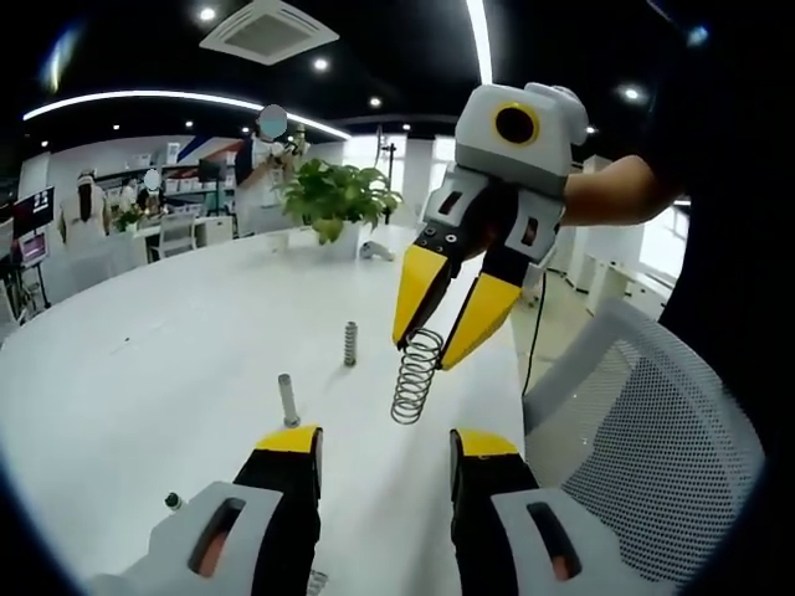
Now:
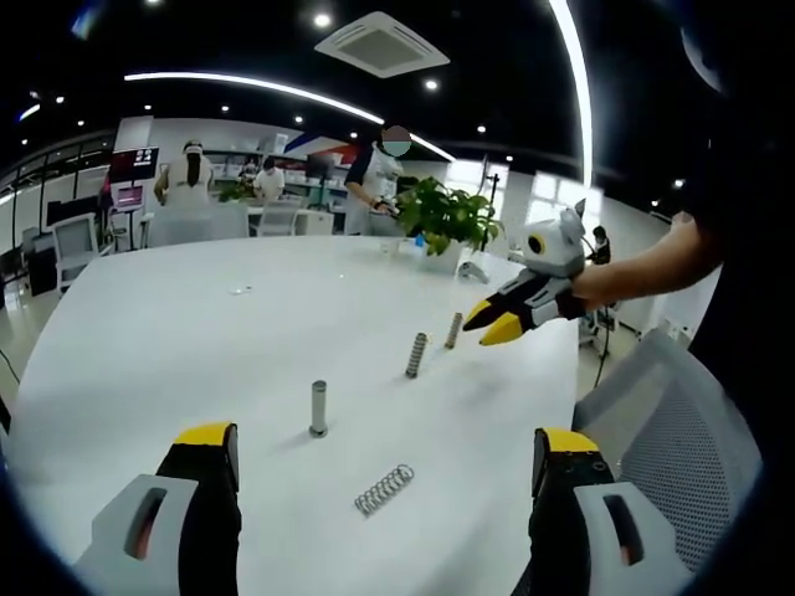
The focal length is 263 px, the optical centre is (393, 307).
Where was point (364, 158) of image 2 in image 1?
[246, 151]
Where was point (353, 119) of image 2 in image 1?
[243, 114]
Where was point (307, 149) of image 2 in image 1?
[200, 153]
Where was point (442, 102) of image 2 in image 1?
[333, 80]
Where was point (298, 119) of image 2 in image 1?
[189, 124]
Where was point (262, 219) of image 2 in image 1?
[161, 238]
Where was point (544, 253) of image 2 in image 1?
moved
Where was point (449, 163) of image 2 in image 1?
[344, 141]
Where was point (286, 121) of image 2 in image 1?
[177, 128]
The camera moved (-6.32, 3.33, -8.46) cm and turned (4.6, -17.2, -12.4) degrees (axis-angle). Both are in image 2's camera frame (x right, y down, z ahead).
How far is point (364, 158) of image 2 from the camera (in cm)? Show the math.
Match in image 1: (246, 151)
Lens distortion: too large to triangulate
Depth by eye: about 144.8 cm
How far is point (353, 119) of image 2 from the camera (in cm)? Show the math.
Match in image 1: (243, 114)
Lens distortion: too large to triangulate
Depth by eye: about 457.1 cm
